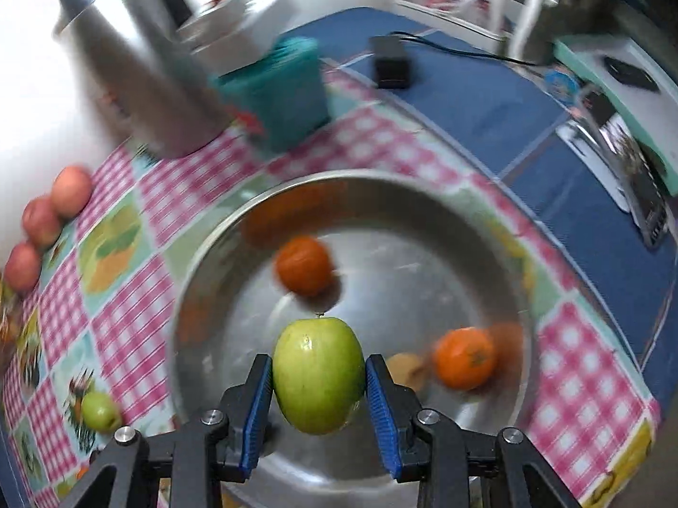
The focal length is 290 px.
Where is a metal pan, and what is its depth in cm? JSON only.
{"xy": [419, 273], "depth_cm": 19.2}
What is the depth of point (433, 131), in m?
0.223
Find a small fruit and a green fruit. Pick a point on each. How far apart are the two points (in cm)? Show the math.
Small fruit: pixel (464, 354), depth: about 14.4 cm
Green fruit: pixel (318, 365), depth: about 9.8 cm
Offset across the image: about 8.2 cm
Depth offset = 14.4 - 9.8 = 4.6 cm
Distance = sqrt(offset across the image^2 + depth offset^2) = sqrt(8.2^2 + 4.6^2) = 9.4 cm
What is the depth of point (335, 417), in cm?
9.9
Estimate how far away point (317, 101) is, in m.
0.219
